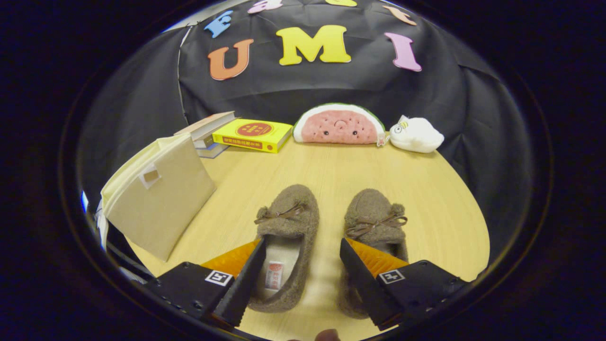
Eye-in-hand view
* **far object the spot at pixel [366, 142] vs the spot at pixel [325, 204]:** spot at pixel [366, 142]
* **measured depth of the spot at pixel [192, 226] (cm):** 22
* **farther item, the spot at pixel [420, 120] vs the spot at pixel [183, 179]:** spot at pixel [420, 120]
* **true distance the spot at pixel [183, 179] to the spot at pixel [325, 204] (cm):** 28
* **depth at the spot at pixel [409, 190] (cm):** 29
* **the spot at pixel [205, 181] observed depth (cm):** 28
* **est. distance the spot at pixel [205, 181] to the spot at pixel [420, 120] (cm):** 63
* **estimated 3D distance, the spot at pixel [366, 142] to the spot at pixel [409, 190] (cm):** 24
